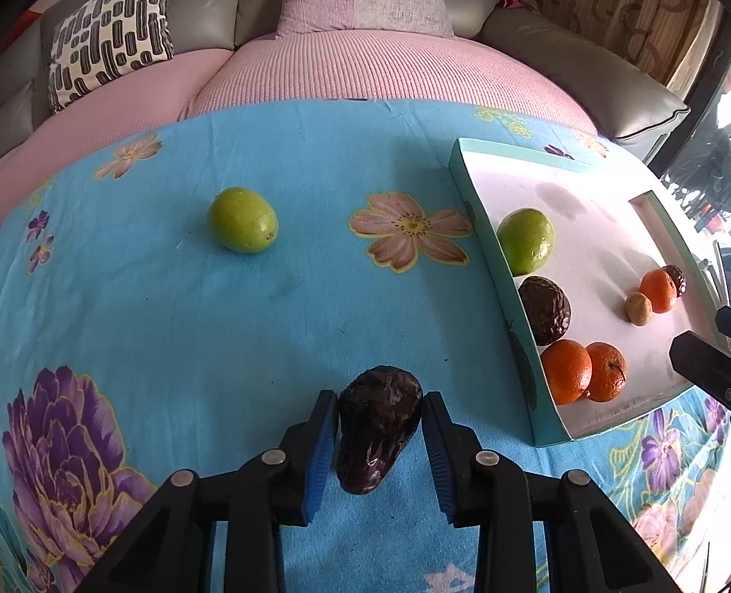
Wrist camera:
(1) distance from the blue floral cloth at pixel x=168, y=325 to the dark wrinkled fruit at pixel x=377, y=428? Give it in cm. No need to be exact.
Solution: approx. 14 centimetres
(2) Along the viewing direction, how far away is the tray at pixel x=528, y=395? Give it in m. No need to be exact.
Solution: approx. 0.14 metres
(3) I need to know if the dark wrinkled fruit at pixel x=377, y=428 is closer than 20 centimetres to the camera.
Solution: yes
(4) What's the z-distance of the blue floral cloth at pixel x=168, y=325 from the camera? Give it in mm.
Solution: approx. 158 millimetres
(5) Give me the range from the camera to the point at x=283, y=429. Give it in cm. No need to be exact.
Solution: approx. 14 centimetres
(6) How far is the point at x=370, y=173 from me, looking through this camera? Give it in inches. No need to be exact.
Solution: approx. 9 inches
